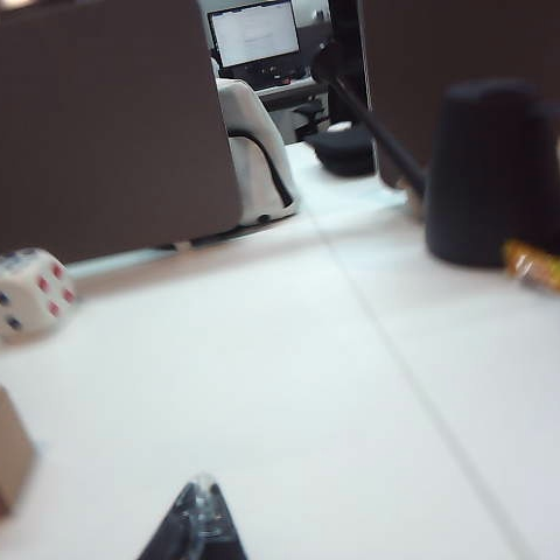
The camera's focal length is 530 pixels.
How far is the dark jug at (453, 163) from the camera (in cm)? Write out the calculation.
True size ≈ 17.5 cm
Edges: (435, 254), (470, 81)
Size in the image = √((470 - 435)² + (254 - 81)²) = 177 px
Depth = focal length × true size / size in the image = 530 × 17.5 / 177 = 52.4 cm
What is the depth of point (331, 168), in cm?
100.8
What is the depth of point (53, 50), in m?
0.651
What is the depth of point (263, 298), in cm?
58.4
